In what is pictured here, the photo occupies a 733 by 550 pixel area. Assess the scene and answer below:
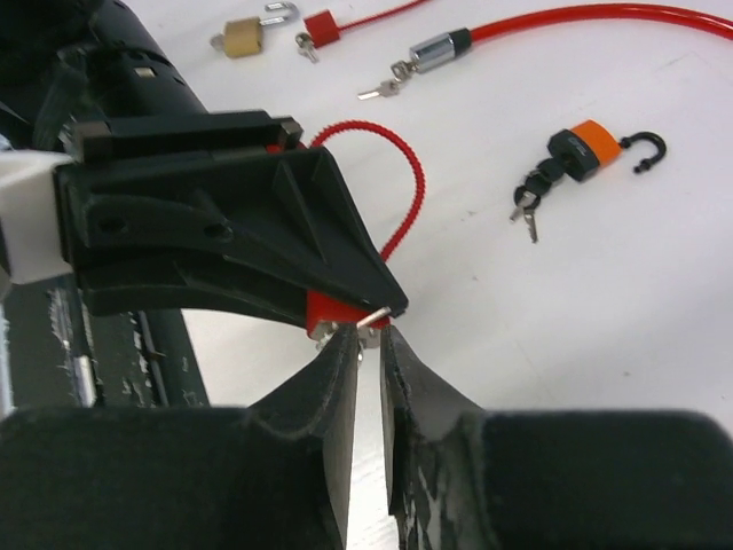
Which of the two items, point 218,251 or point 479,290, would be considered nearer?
point 218,251

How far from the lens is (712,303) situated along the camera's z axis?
0.328m

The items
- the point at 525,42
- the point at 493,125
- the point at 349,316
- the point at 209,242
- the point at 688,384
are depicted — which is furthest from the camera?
the point at 525,42

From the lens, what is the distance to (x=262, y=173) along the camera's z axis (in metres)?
0.177

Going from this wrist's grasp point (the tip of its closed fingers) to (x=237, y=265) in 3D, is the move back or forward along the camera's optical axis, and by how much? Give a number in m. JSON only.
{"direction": "forward", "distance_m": 0.043}

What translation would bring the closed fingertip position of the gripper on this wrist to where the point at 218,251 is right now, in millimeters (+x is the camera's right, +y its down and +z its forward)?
(-55, -29, 14)

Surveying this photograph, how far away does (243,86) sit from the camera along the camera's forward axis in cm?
48.8

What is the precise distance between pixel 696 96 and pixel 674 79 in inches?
1.03

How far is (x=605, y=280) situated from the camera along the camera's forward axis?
347 mm

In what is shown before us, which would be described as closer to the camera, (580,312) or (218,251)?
(218,251)

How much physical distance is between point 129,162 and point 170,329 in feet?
0.948

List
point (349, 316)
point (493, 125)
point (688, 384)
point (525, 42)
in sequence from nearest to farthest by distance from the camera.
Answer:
point (349, 316), point (688, 384), point (493, 125), point (525, 42)

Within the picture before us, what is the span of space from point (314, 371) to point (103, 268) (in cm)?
11.5

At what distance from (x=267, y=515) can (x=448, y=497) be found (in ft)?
0.060

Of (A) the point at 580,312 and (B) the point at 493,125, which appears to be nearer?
(A) the point at 580,312

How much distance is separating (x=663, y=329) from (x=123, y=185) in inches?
13.95

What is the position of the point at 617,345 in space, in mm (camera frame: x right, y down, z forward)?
(182, 48, 328)

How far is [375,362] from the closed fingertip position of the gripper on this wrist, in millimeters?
207

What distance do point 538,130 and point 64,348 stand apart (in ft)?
1.541

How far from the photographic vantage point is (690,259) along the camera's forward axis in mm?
343

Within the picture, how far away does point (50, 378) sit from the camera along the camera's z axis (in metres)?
0.385

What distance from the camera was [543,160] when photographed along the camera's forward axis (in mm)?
376

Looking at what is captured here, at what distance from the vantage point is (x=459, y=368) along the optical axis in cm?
34.0

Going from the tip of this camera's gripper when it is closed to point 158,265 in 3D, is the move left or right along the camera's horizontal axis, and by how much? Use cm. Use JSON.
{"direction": "left", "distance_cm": 8.4}

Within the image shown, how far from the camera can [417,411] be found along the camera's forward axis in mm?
77

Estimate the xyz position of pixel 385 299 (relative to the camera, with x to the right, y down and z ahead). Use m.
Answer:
(0.006, 0.008, 0.180)

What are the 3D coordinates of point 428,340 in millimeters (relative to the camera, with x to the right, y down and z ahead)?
(46, 47, 351)
